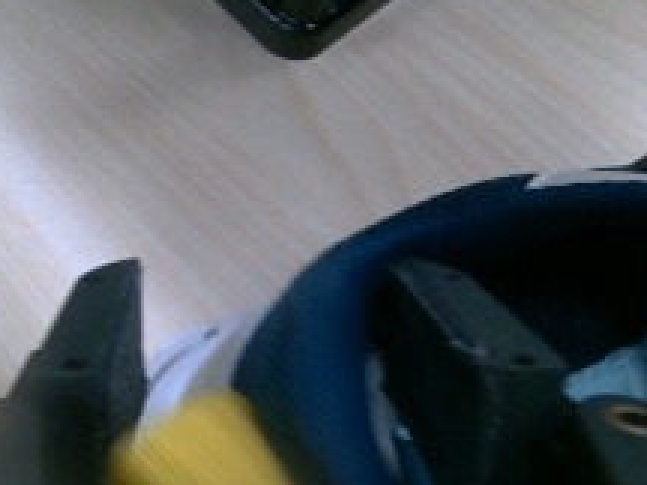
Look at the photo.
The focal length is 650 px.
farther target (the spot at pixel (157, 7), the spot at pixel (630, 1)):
the spot at pixel (630, 1)
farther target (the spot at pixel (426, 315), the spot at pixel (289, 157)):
the spot at pixel (289, 157)
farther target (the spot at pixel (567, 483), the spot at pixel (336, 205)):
the spot at pixel (336, 205)
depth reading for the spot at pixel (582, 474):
7cm
